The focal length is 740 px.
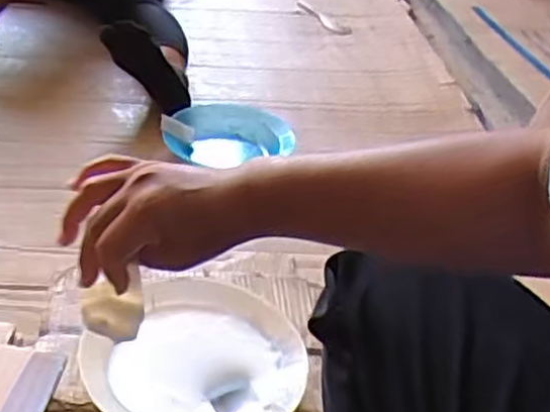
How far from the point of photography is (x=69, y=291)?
0.809 meters

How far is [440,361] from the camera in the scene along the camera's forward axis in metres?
0.534

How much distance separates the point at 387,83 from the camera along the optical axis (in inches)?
57.40

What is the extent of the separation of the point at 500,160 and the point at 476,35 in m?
1.361

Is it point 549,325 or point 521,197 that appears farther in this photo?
point 549,325

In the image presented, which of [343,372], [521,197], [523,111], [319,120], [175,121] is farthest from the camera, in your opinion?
[523,111]

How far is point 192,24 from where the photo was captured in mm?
1576

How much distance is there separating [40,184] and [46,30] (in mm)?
539

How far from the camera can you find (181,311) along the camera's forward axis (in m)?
0.779

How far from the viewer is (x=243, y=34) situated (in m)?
1.594

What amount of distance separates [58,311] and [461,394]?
44.6 cm

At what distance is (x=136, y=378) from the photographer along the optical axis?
702mm

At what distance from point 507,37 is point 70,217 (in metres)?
1.423

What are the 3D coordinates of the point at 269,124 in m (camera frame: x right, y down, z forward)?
(-0.010, -0.136, 1.230)

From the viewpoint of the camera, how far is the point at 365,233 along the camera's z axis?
1.573 feet

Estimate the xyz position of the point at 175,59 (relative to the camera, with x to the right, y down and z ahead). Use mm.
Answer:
(-186, -275, 1354)

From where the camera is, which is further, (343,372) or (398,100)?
(398,100)

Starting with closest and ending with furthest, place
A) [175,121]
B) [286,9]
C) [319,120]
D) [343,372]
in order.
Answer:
[343,372] → [175,121] → [319,120] → [286,9]

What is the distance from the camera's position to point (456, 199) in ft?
1.522

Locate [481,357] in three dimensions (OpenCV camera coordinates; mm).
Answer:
(139, 102, 522)

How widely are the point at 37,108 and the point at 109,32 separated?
0.192m

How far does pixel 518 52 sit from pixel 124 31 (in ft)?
2.888

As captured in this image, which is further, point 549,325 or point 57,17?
point 57,17
